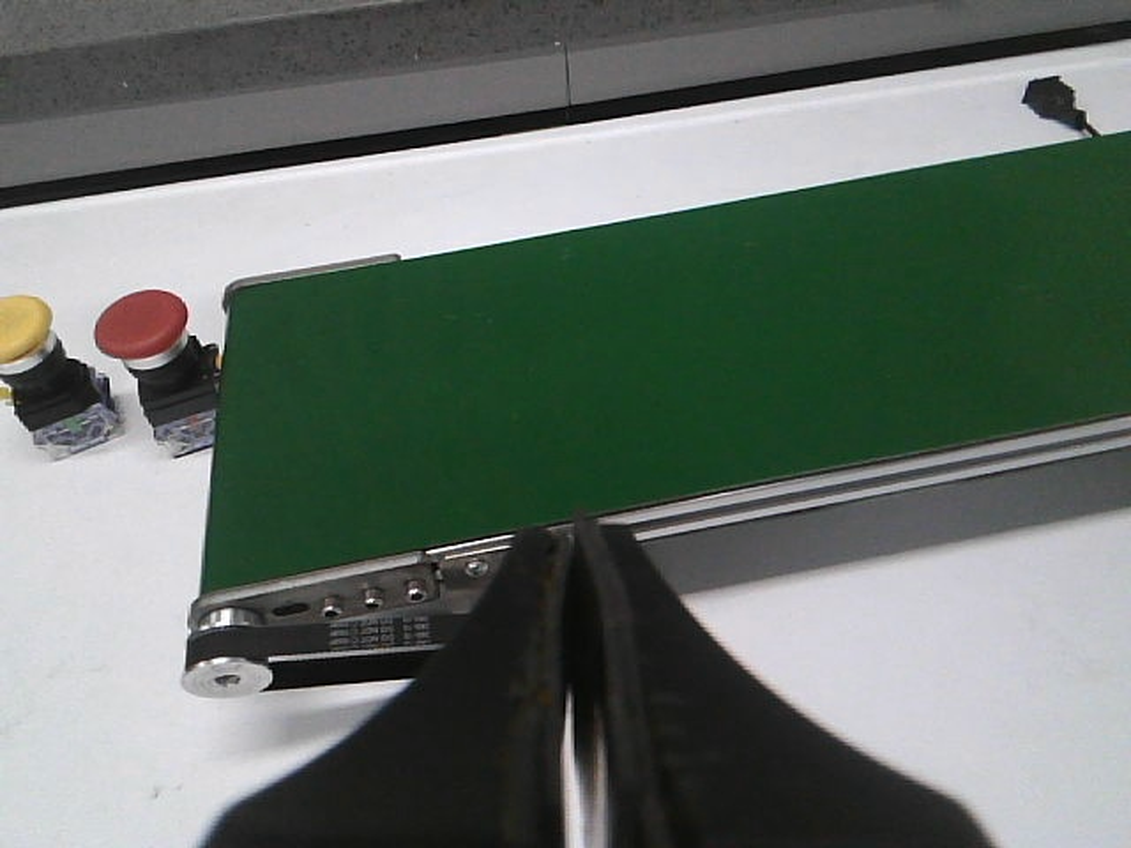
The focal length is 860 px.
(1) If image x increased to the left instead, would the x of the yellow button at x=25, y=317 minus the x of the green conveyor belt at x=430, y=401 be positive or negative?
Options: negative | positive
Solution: positive
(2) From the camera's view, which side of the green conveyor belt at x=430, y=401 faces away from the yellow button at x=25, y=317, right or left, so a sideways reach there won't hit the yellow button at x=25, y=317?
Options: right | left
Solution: right
